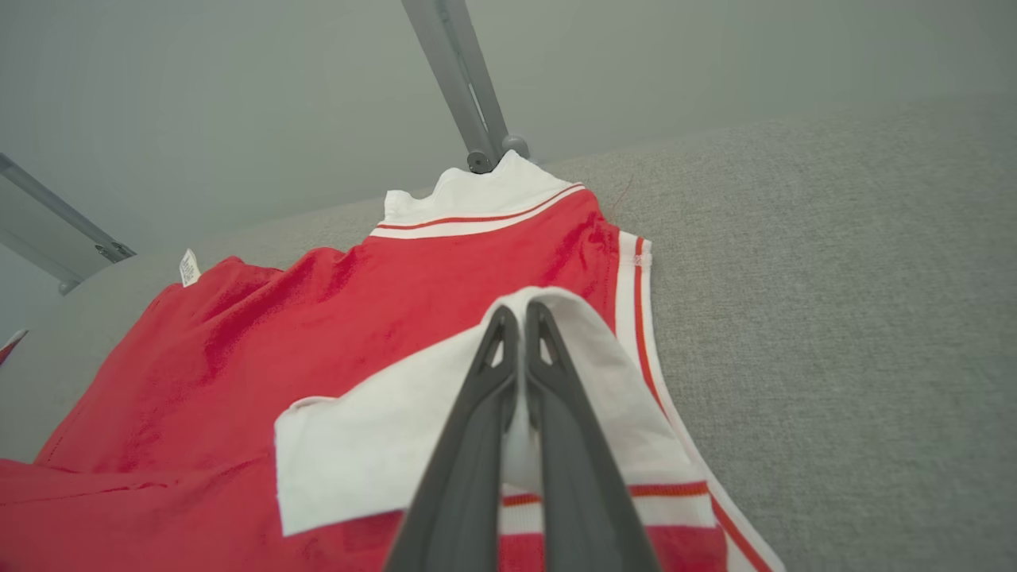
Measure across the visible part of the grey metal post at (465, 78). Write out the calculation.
Physical size ≈ 6.7 cm
Edges: (440, 89), (487, 70)
Size in pixels = √((487 - 440)² + (89 - 70)²) = 51 px
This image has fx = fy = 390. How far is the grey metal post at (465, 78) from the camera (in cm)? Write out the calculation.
Depth = focal length · physical size / size in pixels = 390 · 6.7 / 51 = 51.2 cm
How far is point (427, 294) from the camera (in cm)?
23.4
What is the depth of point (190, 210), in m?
0.732
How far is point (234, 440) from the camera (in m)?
0.206
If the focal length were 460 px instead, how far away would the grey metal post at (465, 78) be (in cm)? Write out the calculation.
Depth = focal length · physical size / size in pixels = 460 · 6.7 / 51 = 60.4 cm
